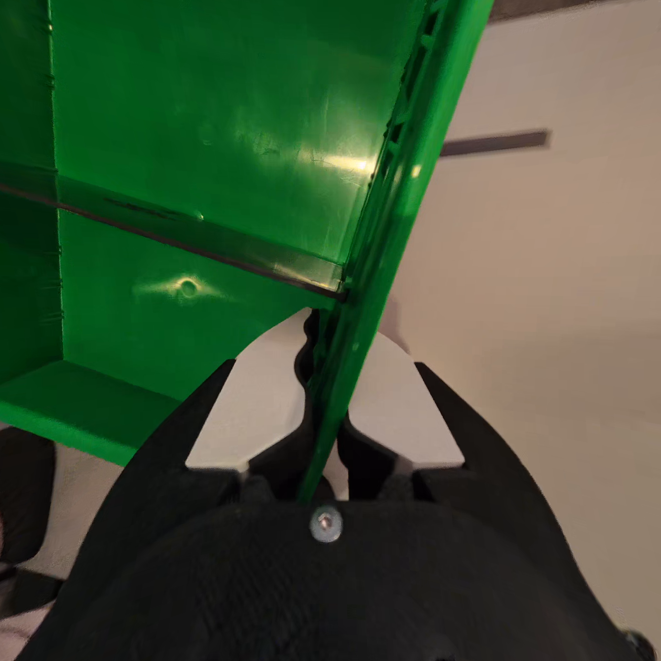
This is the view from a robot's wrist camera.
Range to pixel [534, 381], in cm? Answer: ~29.8cm
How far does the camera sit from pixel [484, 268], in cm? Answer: ~32.2cm
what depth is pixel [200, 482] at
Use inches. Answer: ~2.4in
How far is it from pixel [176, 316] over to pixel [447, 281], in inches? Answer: ~11.2in
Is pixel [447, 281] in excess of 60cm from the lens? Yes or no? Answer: no
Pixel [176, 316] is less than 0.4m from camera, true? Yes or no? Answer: yes
